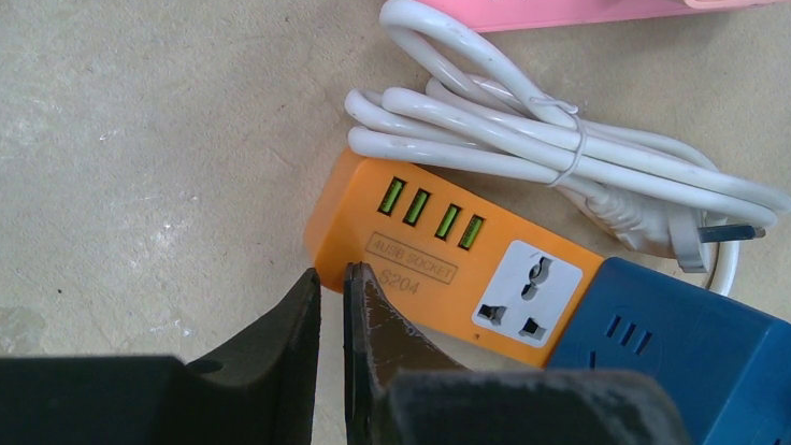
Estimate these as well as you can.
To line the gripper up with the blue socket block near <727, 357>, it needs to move 10.3 centimetres right.
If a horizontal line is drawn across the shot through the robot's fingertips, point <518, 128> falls above it.
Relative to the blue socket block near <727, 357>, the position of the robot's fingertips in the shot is higher.
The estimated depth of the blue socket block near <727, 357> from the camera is 12.0 centimetres.
